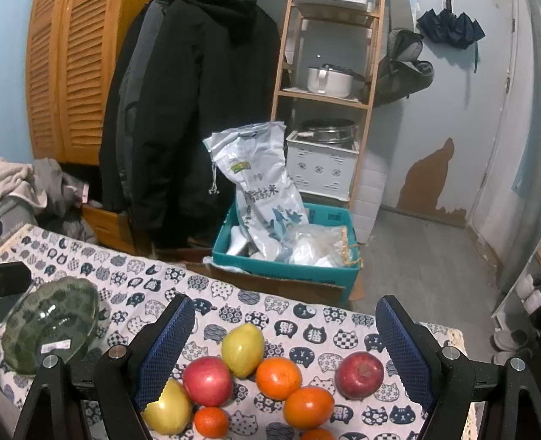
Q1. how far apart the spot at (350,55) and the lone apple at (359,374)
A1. Around 105.6 cm.

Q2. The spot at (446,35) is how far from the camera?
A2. Around 91.1 cm.

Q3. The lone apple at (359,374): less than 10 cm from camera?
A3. No.

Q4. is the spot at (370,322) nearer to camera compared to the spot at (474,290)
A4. Yes.

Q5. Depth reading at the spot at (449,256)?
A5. Around 123.7 cm.

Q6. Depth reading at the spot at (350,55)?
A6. Around 86.5 cm.

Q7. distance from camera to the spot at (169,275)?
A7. Around 47.8 cm.

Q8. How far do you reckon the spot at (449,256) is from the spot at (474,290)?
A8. Around 28.4 cm.

